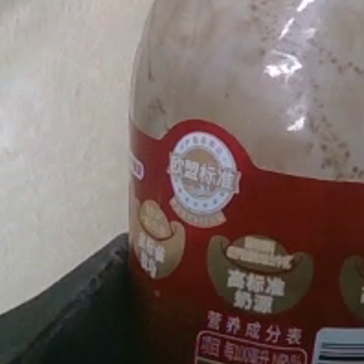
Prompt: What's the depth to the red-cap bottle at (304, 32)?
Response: 0.103 metres

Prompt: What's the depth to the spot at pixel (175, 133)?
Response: 0.113 metres

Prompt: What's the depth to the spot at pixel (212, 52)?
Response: 0.108 metres

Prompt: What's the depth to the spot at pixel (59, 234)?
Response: 0.226 metres

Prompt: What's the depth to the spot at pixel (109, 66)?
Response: 0.220 metres

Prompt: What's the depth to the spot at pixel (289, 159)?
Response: 0.104 metres

